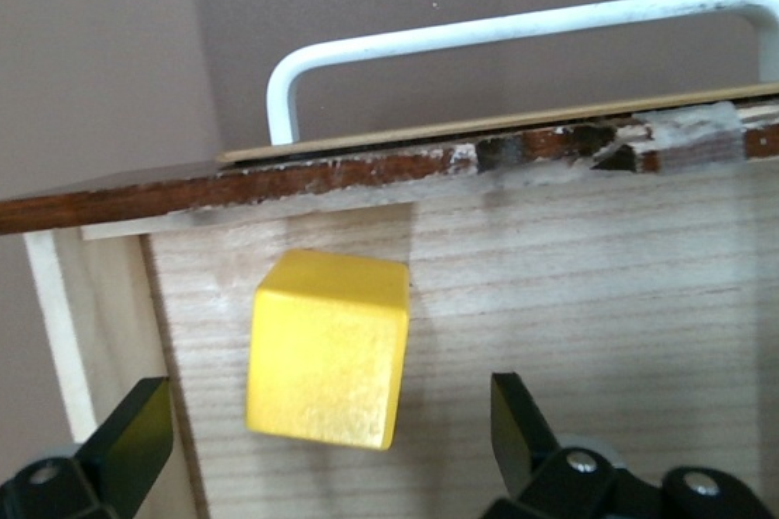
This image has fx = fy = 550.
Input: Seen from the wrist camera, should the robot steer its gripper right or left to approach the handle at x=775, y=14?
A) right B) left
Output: A) right
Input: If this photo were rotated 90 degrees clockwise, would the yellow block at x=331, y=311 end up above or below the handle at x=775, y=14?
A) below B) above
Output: B) above
